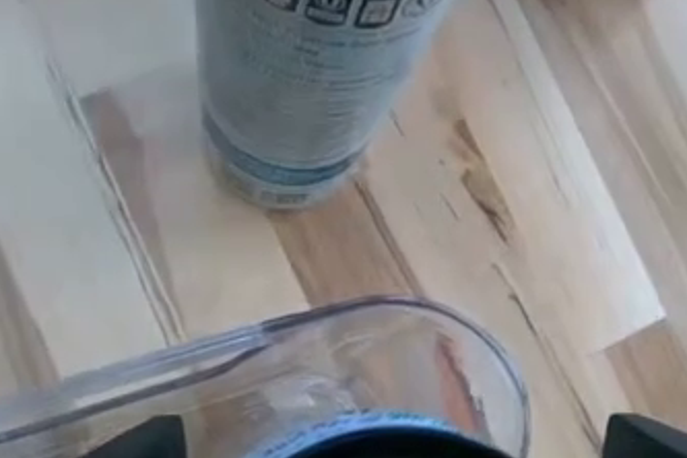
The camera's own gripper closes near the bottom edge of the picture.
The can at (316, 23): how far in front of the fingers, along the direction the hand points?
[A] 6.7 cm
[B] 10.0 cm
[C] 4.5 cm
[C] 4.5 cm
If I want the fingers aimed exactly at the can at (316, 23), how do I shift them without going forward?
[A] left: 1.5 cm, up: 6.5 cm
[B] left: 1.5 cm, down: 6.5 cm
[A] left: 1.5 cm, up: 6.5 cm
